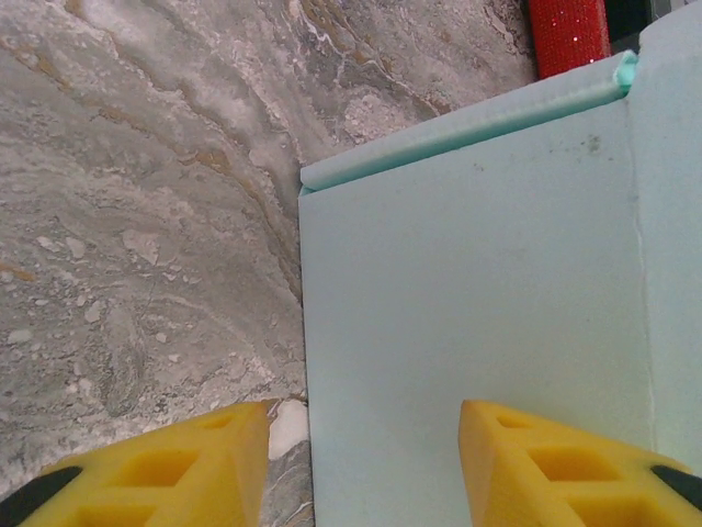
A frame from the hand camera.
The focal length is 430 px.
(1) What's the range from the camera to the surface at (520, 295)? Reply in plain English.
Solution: 9.4 centimeters or so.
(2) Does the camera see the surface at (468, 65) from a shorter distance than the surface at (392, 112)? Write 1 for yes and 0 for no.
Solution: 0
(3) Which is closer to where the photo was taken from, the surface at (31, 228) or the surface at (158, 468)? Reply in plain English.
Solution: The surface at (158, 468) is nearer.
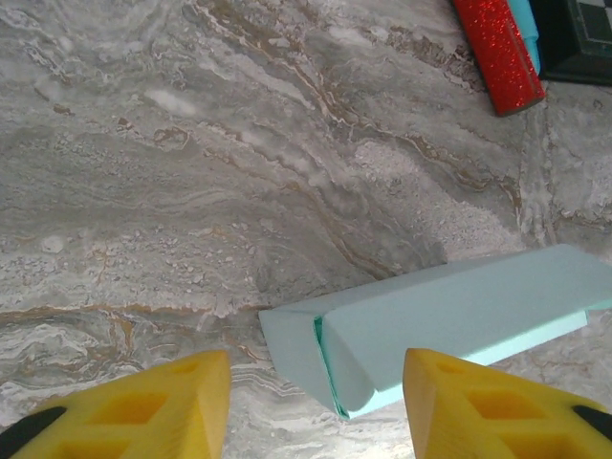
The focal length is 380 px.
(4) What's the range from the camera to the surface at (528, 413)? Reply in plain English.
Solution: 6.5 centimeters or so.
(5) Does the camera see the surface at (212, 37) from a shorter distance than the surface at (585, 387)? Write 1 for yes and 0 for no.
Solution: 1
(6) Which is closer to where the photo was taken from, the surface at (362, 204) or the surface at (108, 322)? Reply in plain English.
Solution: The surface at (108, 322) is nearer.
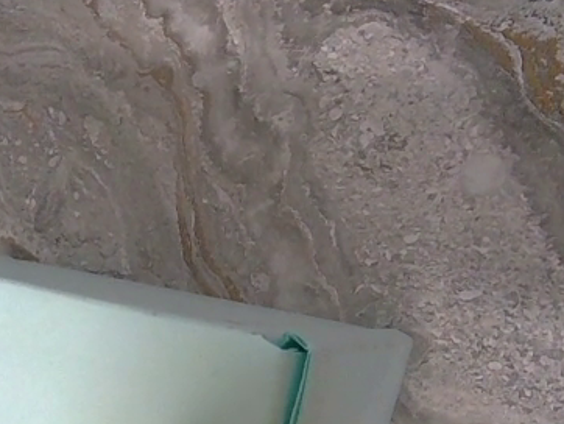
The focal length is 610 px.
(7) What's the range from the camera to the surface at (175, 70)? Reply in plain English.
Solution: 21.9 centimeters or so.
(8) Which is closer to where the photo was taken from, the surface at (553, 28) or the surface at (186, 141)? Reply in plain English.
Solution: The surface at (553, 28) is nearer.
